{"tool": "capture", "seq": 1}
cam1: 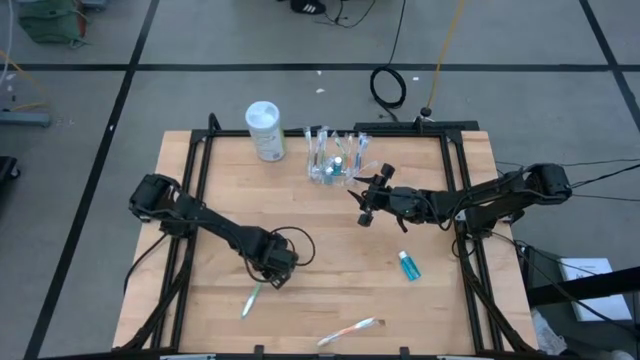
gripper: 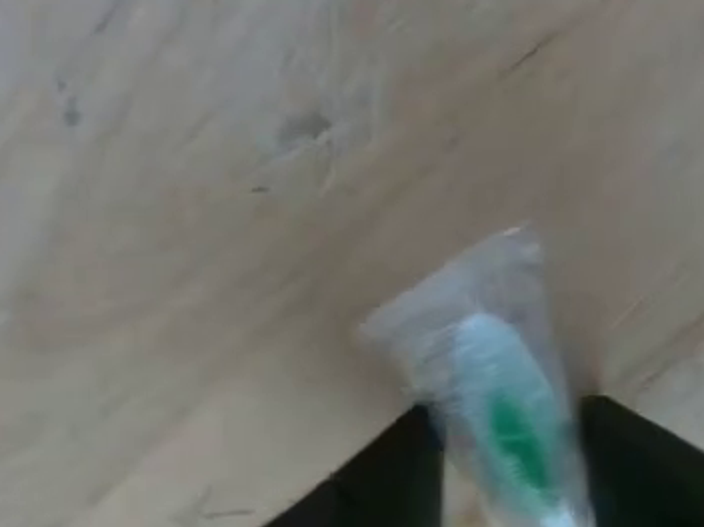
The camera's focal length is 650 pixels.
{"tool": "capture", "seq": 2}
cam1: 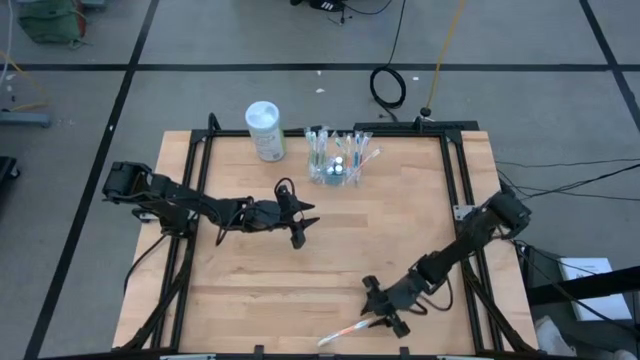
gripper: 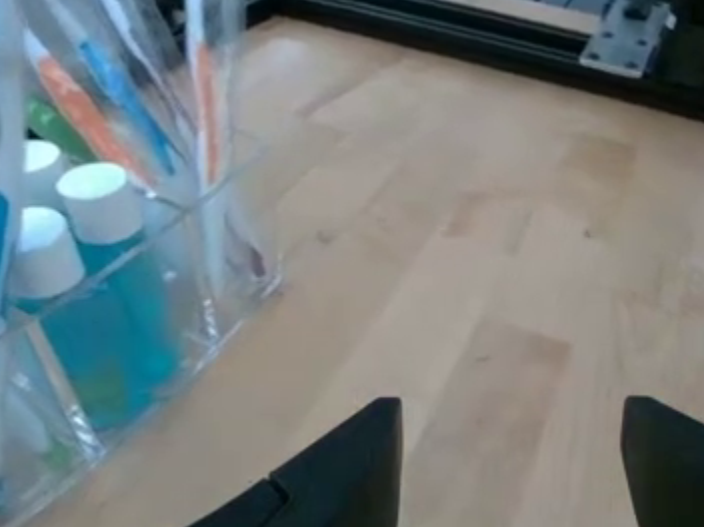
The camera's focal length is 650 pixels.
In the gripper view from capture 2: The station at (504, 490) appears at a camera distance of 24.3cm.
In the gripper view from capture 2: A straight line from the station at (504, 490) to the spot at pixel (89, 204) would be 18.2cm long.
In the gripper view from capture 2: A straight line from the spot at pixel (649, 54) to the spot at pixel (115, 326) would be 45.4cm long.
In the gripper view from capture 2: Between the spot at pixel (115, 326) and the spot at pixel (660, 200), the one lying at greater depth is the spot at pixel (660, 200).
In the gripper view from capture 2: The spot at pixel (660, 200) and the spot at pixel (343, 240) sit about 20.7cm from each other.
